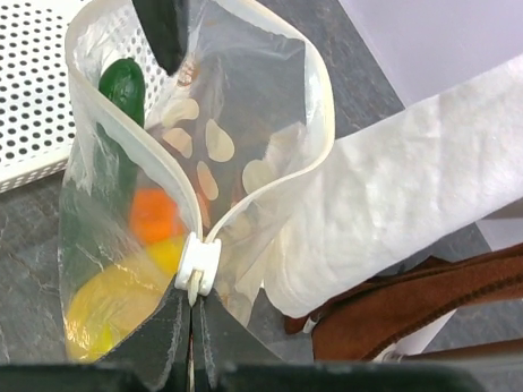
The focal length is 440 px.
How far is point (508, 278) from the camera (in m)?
0.23
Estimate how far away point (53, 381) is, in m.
0.03
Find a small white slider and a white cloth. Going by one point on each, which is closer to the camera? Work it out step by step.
Small white slider: pixel (196, 267), depth ~ 11.7 cm
White cloth: pixel (427, 169), depth ~ 16.7 cm
Depths: 11.7 < 16.7
Closer: small white slider
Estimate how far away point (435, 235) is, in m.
0.18
